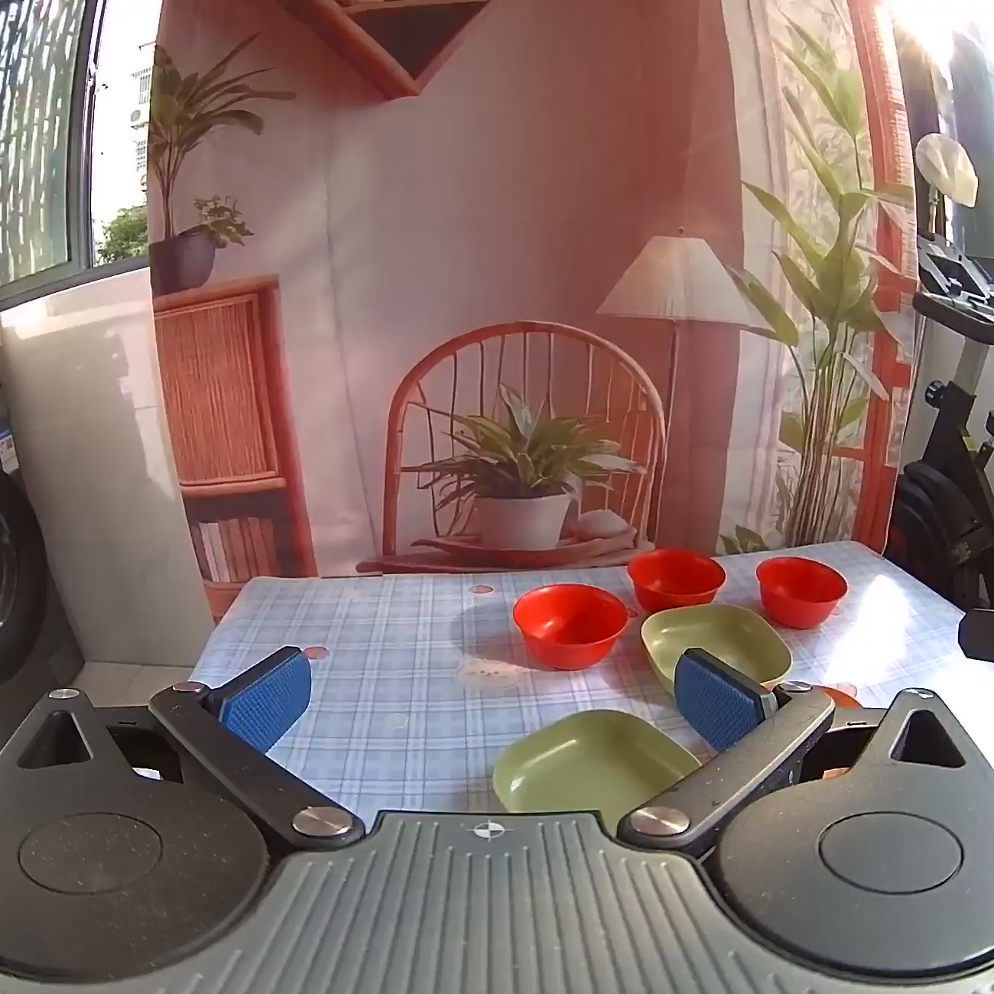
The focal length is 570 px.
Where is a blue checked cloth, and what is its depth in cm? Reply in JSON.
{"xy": [401, 726], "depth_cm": 51.4}
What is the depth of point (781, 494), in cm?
91.8
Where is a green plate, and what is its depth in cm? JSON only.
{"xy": [732, 633], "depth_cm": 60.4}
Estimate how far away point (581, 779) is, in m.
0.441
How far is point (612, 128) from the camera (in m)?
0.661
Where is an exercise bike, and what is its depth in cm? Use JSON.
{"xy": [949, 533], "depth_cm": 85.5}
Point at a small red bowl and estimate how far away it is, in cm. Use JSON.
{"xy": [570, 626], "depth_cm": 64.5}
